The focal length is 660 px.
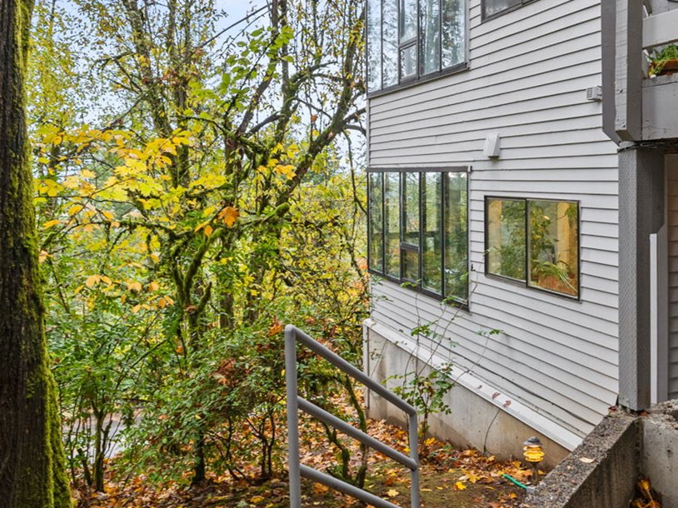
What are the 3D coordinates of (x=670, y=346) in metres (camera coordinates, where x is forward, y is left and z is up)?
(5.02, -2.66, -0.74)

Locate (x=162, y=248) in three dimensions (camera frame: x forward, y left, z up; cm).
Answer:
(645, 154, 10)

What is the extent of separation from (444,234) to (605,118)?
4.90m

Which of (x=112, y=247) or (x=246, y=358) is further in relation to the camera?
(x=112, y=247)

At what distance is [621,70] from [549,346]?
3.41m

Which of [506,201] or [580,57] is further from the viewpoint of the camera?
[506,201]

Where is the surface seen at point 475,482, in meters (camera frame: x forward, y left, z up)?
(6.36, -1.33, -2.10)

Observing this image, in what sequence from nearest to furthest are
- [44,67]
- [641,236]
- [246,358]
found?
[641,236] → [246,358] → [44,67]

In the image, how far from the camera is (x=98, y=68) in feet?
41.2

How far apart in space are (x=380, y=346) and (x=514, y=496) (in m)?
4.99

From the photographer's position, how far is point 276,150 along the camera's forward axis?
24.5ft

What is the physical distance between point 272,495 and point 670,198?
12.8 ft

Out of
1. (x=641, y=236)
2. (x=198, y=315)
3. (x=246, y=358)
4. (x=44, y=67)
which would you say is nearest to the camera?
(x=641, y=236)

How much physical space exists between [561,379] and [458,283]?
223 centimetres

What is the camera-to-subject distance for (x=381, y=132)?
34.8ft

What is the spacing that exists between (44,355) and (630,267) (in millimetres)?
3399

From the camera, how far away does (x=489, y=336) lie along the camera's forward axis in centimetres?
734

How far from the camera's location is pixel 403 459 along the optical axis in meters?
4.10

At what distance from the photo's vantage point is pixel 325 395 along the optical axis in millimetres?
6092

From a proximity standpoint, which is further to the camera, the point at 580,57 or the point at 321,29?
the point at 321,29

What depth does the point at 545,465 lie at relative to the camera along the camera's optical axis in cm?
627

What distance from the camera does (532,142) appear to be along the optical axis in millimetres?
6207

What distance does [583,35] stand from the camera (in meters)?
5.22
